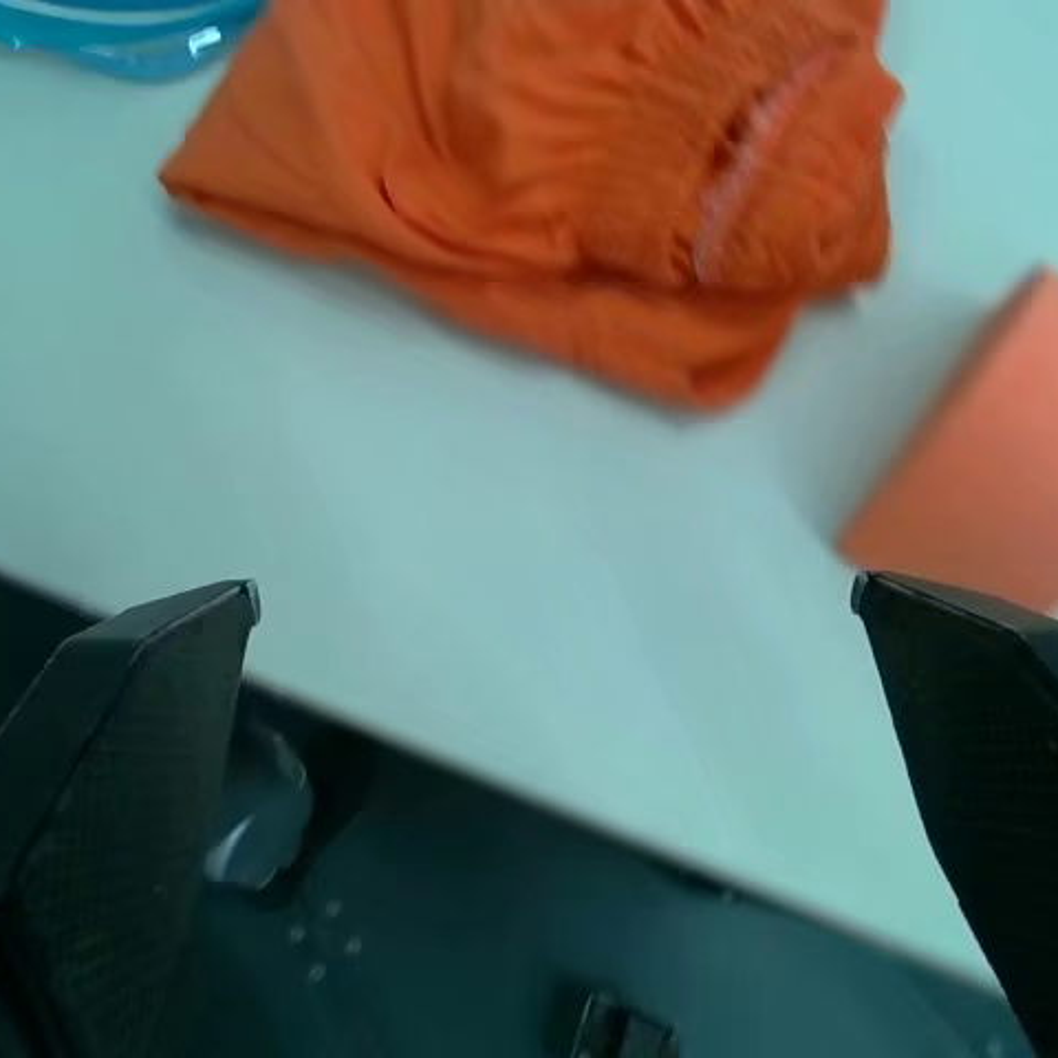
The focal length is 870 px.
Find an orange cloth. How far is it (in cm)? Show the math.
Position in the image: (622, 186)
Endpoints: (190, 203), (884, 203)
Span in pixels = 884 - 190 = 694 px
Real span ~ 18.7 cm
Distance from the camera = focal length * real span / span in pixels = 870 * 18.7 / 694 = 23.4 cm
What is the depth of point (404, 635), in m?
0.226
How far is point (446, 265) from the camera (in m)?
0.228
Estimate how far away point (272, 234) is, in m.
0.247
